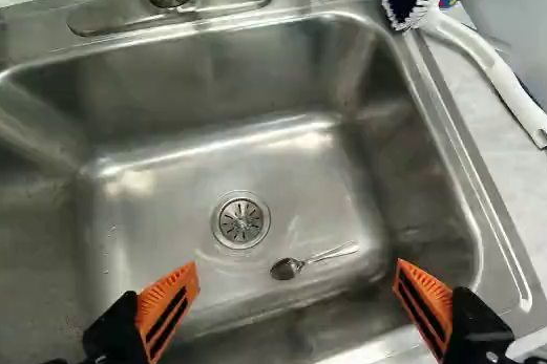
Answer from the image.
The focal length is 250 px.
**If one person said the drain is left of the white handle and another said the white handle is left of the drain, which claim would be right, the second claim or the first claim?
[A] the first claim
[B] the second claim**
A

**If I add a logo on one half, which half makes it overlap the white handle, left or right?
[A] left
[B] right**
B

